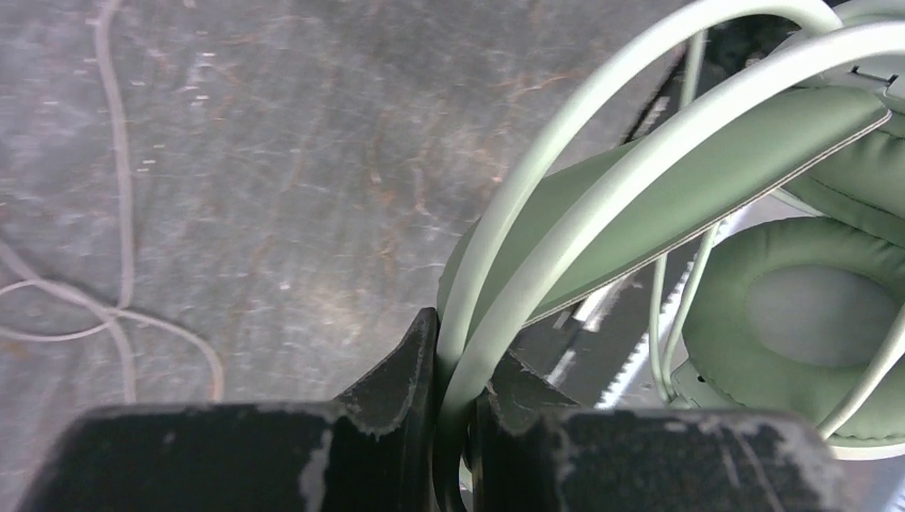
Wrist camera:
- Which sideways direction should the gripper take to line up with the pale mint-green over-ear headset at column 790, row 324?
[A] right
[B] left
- A
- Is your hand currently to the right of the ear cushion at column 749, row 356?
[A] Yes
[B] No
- B
